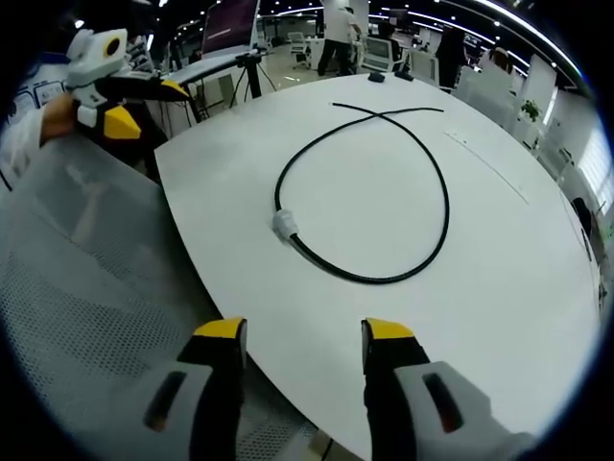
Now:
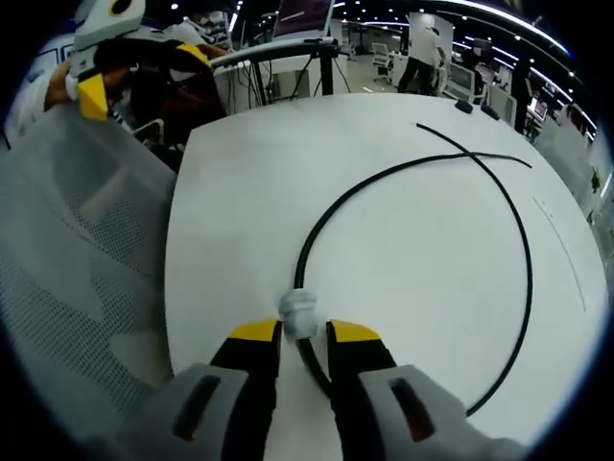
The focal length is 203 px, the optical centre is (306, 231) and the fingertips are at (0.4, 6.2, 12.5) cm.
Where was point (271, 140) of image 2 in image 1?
[225, 144]
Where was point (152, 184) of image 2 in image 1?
[145, 196]
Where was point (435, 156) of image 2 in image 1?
[347, 123]
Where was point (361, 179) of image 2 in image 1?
[293, 154]
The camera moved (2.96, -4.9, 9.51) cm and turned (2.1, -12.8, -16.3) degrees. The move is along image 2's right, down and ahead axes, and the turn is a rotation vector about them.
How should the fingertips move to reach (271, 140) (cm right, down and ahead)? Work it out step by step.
Same point in image 1: (225, 144)
Lens distortion: too large to triangulate
Estimated depth ≈ 27.5 cm
Right of the camera ≈ -5.1 cm
Down from the camera ≈ -13.4 cm
From the fingertips = (right, down, depth) - fingertips = (-5.1, -13.4, 27.5) - (0.4, 6.2, 12.5) = (-5.5, -19.6, 15.0) cm
Between the fingers? no
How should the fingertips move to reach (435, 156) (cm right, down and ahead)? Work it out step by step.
Same point in image 1: (347, 123)
Lens distortion: too large to triangulate
Estimated depth ≈ 22.8 cm
Right of the camera ≈ 18.1 cm
Down from the camera ≈ -10.6 cm
From the fingertips = (right, down, depth) - fingertips = (18.1, -10.6, 22.8) - (0.4, 6.2, 12.5) = (17.7, -16.8, 10.3) cm
Between the fingers? no
